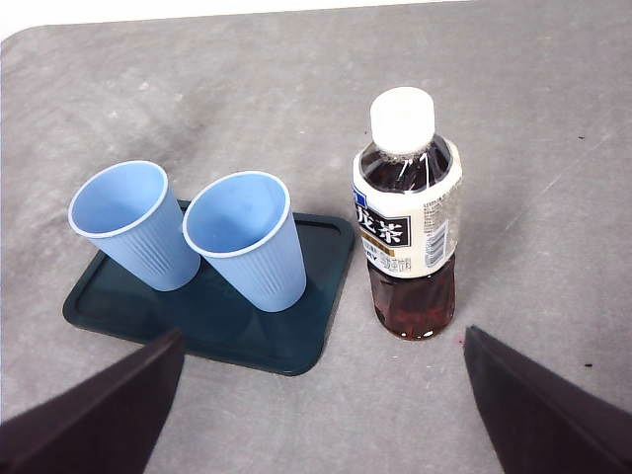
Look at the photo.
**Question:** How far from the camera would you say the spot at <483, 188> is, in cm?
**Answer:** 43.8

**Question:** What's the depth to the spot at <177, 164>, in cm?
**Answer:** 54.7

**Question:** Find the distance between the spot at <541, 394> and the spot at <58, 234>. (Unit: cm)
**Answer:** 54.9

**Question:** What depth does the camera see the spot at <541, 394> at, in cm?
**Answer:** 8.5

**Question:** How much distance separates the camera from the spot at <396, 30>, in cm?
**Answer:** 63.3

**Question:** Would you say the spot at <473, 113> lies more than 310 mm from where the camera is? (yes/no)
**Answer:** Yes.

